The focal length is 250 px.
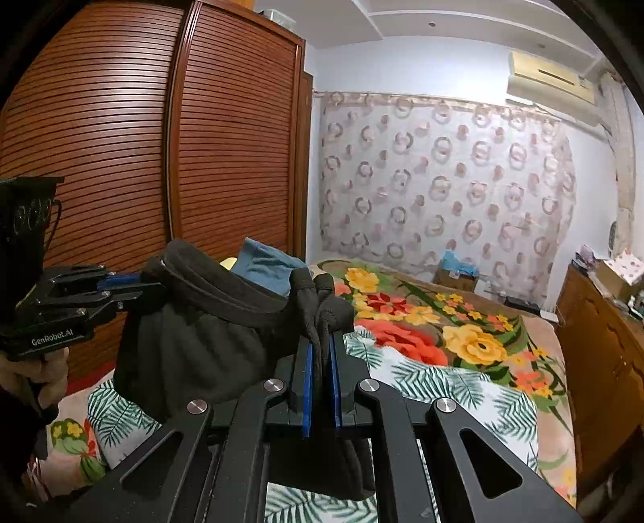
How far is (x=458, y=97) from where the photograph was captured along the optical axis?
4.499ft

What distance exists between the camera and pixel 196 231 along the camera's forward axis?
0.865 metres

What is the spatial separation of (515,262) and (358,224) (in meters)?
1.392

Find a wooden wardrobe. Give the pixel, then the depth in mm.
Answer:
(160, 141), 630 mm

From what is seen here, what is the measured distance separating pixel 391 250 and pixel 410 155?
81.6 cm

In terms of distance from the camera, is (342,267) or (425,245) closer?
(342,267)

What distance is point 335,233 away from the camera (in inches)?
92.34

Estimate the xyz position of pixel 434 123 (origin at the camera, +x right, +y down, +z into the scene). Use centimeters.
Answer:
(91.1, -120.0, 156.2)

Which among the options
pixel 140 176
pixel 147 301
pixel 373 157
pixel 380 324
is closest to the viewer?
pixel 147 301

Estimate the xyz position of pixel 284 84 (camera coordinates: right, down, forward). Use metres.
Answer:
(-0.170, -0.973, 1.003)

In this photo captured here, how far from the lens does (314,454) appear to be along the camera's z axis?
0.084 meters

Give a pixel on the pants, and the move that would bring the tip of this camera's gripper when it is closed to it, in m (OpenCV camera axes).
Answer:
[193, 334], offset (-0.086, 0.002, 0.026)

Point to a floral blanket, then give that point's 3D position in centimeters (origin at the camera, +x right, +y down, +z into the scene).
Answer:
(423,322), at (45.1, 19.2, 101.6)

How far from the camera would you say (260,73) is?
2.816 ft

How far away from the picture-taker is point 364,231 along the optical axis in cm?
218.0

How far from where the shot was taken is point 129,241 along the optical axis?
64.4 centimetres

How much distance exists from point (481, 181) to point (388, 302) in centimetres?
130.2

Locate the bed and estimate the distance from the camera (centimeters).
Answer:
(462, 386), 36.3 centimeters

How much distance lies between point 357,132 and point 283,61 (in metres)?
1.089

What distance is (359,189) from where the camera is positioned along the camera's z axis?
2.069m

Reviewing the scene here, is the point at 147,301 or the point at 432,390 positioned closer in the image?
the point at 147,301
